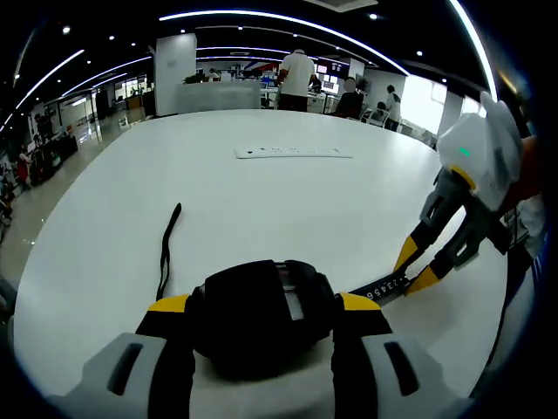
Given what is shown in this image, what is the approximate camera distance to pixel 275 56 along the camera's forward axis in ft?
14.648

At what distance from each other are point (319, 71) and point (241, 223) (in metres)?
4.147

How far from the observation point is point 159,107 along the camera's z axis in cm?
399.2

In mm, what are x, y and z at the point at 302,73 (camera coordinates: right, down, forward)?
(480, -2104, 2143)

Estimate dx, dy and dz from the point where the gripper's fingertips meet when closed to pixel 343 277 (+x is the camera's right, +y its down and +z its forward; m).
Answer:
(0.071, 0.006, 0.052)

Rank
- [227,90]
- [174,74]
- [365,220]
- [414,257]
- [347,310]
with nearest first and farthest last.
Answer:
[347,310], [414,257], [365,220], [227,90], [174,74]

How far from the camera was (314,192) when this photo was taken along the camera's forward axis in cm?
27.9

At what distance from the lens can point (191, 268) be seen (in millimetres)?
159

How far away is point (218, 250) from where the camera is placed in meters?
0.179

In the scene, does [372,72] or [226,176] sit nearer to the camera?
[226,176]

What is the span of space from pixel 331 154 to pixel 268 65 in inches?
247.12

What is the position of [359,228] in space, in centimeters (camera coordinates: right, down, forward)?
(12.0, 2.0, 22.5)

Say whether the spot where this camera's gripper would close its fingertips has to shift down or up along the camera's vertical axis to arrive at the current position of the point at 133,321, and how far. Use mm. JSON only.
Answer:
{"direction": "down", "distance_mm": 36}

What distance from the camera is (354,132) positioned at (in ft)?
2.320

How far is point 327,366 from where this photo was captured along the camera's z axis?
100mm

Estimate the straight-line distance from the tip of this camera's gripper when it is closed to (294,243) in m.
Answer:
0.088

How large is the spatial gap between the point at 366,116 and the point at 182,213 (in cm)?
428.1

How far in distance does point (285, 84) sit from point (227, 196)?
2.874m

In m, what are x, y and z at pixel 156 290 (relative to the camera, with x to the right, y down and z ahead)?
(-0.105, 0.071, 0.135)

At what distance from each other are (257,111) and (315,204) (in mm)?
747

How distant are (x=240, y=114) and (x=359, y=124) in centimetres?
75.2

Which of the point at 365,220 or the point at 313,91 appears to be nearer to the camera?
the point at 365,220

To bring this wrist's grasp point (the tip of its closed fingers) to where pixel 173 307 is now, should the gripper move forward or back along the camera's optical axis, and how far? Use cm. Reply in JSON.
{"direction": "back", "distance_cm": 3.5}

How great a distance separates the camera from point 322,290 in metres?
0.091

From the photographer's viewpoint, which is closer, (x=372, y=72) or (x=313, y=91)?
(x=313, y=91)

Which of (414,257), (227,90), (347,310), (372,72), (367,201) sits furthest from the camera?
(372,72)

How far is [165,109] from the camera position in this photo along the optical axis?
13.575 feet
